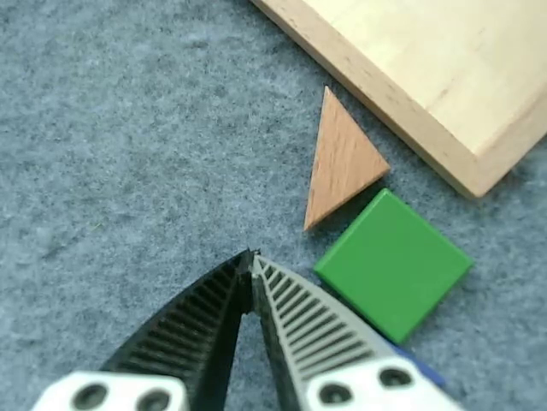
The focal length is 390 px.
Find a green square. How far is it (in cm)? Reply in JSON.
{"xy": [393, 261], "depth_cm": 11.5}
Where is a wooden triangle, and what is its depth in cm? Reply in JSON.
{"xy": [342, 158], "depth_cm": 12.0}
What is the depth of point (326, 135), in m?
0.12
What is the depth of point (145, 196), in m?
0.14
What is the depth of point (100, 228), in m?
0.14
